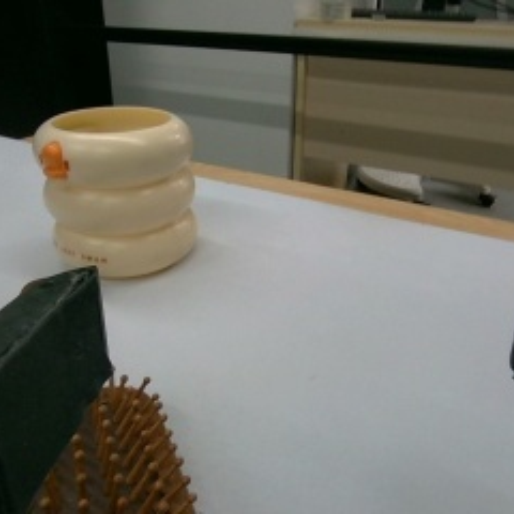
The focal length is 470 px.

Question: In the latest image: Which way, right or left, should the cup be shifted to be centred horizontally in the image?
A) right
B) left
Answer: A)

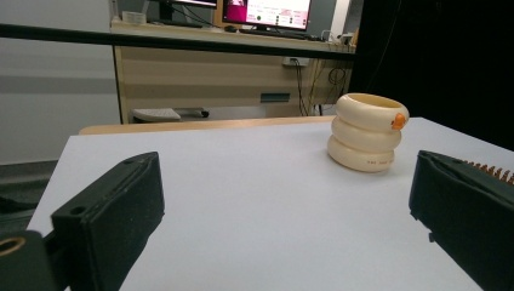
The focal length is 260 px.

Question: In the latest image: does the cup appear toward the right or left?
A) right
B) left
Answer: A)

